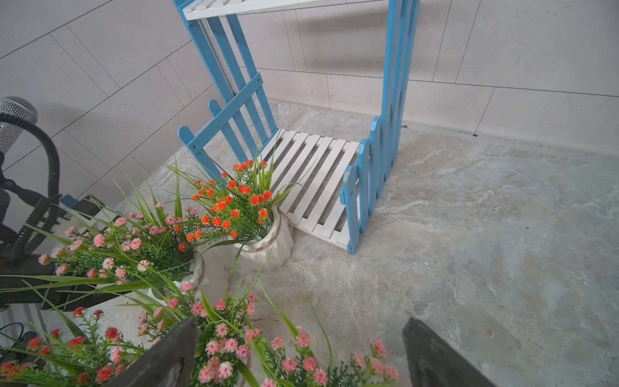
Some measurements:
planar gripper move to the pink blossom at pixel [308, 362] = 0.005 m to the right / 0.081 m down.
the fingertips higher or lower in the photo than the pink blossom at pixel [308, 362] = Higher.
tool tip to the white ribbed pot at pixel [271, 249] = 0.235 m.
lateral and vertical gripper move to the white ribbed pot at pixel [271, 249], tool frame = 0.045 m to the left / 0.114 m down.
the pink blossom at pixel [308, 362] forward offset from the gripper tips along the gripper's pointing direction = 0.032 m.
